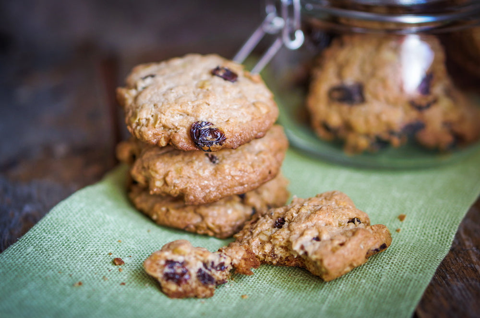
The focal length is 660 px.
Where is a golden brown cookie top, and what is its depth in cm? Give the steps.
Location: (196, 104)
Opposite edges: (118, 98), (278, 109)
Span in the image = sqrt((278 - 118)^2 + (109 - 98)^2) = 160 px
Real span: about 6.2 cm
Depth = focal length * real span / span in the image = 660 * 6.2 / 160 = 25.6 cm
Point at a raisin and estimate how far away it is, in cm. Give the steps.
Location: (207, 136)
Opposite edges: (190, 127), (222, 144)
Span in the image = sqrt((222 - 190)^2 + (144 - 127)^2) = 36 px
Real span: about 1.3 cm
Depth = focal length * real span / span in the image = 660 * 1.3 / 36 = 23.8 cm
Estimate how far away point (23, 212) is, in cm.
28.7
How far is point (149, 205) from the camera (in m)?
0.28
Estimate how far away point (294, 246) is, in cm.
23.7
